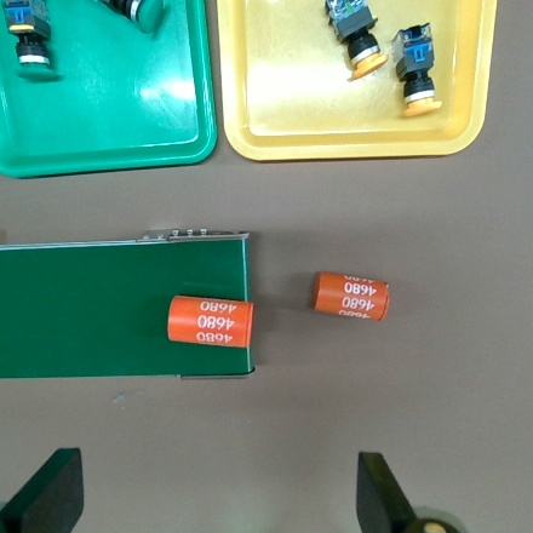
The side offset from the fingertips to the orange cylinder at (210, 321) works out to 31mm left.
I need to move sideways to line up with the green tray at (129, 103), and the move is 122mm left.
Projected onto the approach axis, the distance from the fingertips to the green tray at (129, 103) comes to 369mm.
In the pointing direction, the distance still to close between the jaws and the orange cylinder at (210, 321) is 311mm.
